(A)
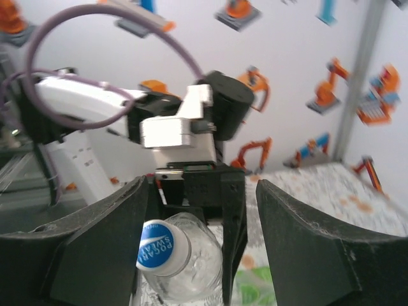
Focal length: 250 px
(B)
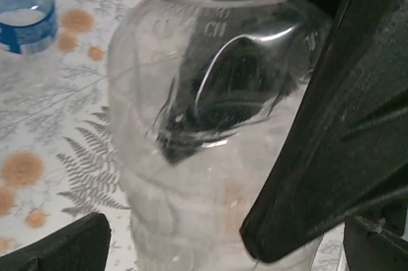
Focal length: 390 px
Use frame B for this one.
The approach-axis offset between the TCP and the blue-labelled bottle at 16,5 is 0.24 m.
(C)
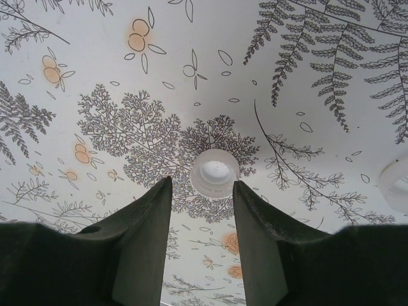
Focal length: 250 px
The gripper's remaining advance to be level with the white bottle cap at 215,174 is 0.01 m.
